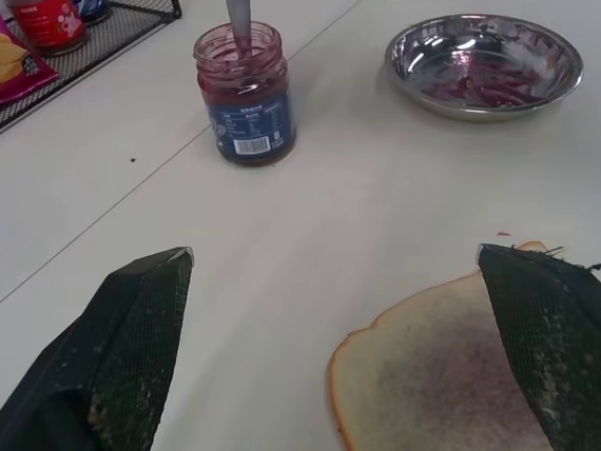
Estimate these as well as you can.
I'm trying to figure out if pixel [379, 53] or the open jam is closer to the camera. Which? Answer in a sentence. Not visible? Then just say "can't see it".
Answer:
It looks like the open jam is nearer.
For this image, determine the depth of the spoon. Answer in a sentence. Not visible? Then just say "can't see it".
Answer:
The spoon sits about 0.234 m away.
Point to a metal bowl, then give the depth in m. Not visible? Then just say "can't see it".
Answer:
[483, 65], 0.334 m
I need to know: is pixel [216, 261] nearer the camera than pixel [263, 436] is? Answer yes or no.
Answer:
No.
